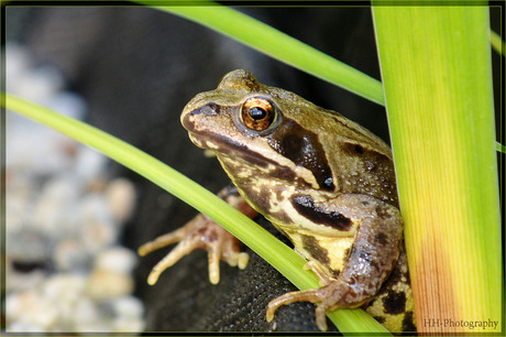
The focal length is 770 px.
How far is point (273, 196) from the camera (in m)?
0.136
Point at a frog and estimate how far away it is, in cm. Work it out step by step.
Position in the image: (303, 197)
Endpoints: (201, 94), (415, 329)
Size in pixels = √((415 − 201)² + (329 − 94)²) = 318 px
Physical size ≈ 5.5 cm
Depth = focal length × physical size ÷ size in pixels = 770 × 5.5 ÷ 318 = 13.3 cm
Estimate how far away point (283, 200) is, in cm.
13.6
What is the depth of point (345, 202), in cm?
13.3
